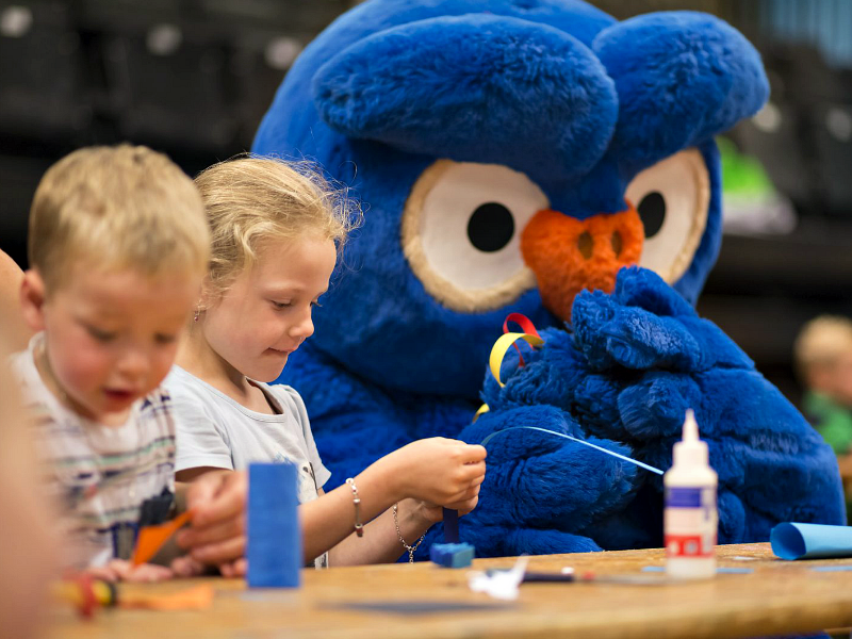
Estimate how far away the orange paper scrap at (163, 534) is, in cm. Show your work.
Opposite edges: (188, 511), (134, 565)
Real size ~ 6.6 cm
Size in pixels = sqrt((188 - 134)**2 + (565 - 511)**2) = 76 px
Focal length ~ 2290 px
Distance = focal length * real size / size in pixels = 2290 * 6.6 / 76 = 198.9 cm
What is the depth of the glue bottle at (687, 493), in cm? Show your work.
Opposite edges: (690, 408), (690, 578)
Real size ~ 15.0 cm
Size in pixels = 578 - 408 = 170 px
Distance = focal length * real size / size in pixels = 2290 * 15.0 / 170 = 202.1 cm
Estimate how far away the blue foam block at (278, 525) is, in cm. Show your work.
Opposite edges: (275, 462), (274, 588)
Real size ~ 10.8 cm
Size in pixels = sqrt((275 - 274)**2 + (588 - 462)**2) = 126 px
Distance = focal length * real size / size in pixels = 2290 * 10.8 / 126 = 196.3 cm
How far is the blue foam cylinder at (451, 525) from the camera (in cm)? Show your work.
Opposite edges: (450, 508), (451, 543)
Real size ~ 3.4 cm
Size in pixels = sqrt((451 - 450)**2 + (543 - 508)**2) = 35 px
Distance = focal length * real size / size in pixels = 2290 * 3.4 / 35 = 222.5 cm
